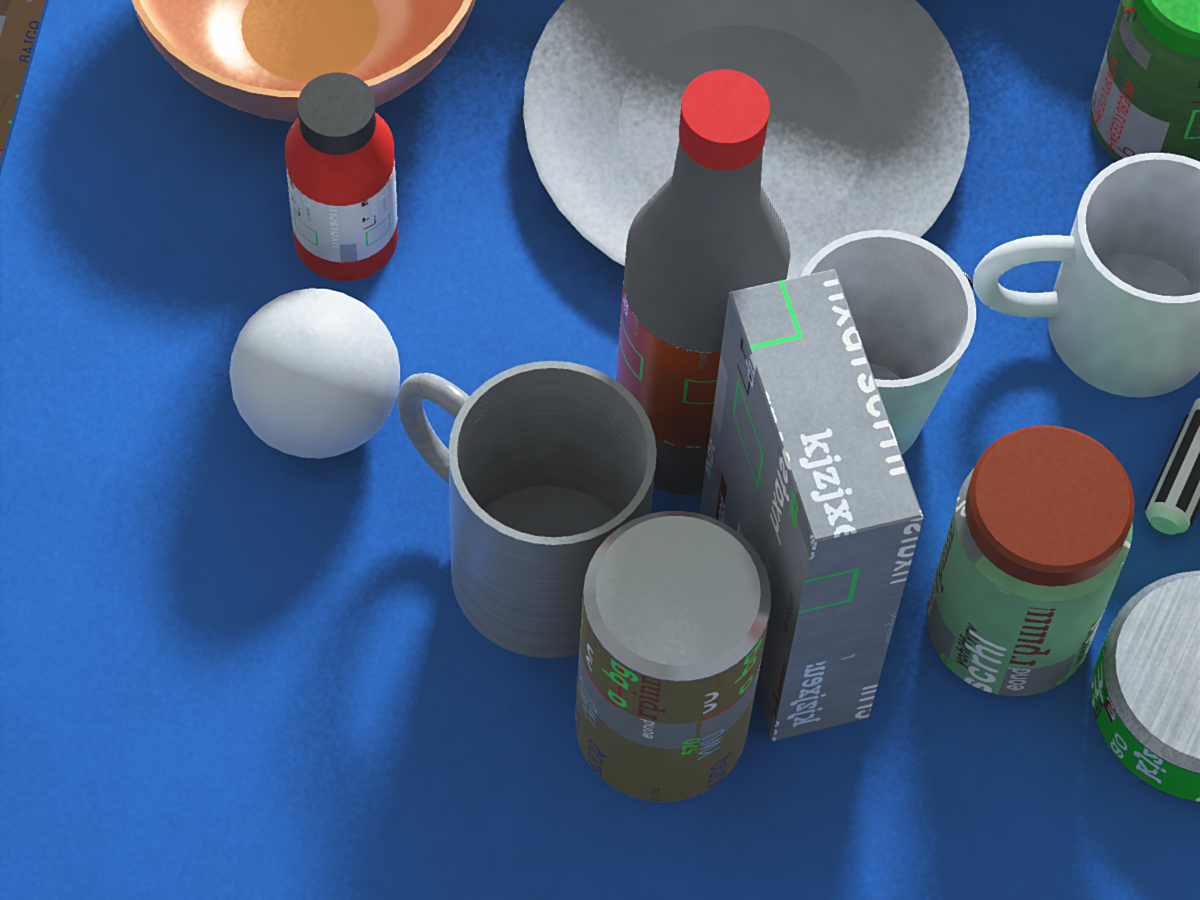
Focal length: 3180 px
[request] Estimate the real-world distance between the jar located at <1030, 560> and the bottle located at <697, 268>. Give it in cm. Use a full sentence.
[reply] Measured in 3D, the distance from the jar located at <1030, 560> to the bottle located at <697, 268> is 16 cm.
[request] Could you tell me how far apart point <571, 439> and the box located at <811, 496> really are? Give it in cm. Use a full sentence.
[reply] The distance from point <571, 439> to the box located at <811, 496> is 17 cm.
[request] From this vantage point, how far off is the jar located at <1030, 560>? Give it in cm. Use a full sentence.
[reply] From the lens, the jar located at <1030, 560> is about 113 cm away.
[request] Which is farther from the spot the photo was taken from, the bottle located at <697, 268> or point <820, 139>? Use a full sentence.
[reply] Looking at the bottle located at <697, 268> and point <820, 139>, the one further back is point <820, 139>.
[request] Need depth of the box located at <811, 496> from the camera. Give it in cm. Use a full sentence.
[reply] The depth of the box located at <811, 496> is 107 cm.
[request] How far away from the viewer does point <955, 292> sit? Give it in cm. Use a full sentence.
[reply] The camera sees point <955, 292> at a depth of 122 cm.
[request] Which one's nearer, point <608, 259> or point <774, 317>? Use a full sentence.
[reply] Comparing how far point <608, 259> and point <774, 317> are from the camera, the nearer is point <774, 317>.
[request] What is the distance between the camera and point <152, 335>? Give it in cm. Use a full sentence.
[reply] Judging by eye, point <152, 335> is 129 cm from the camera.
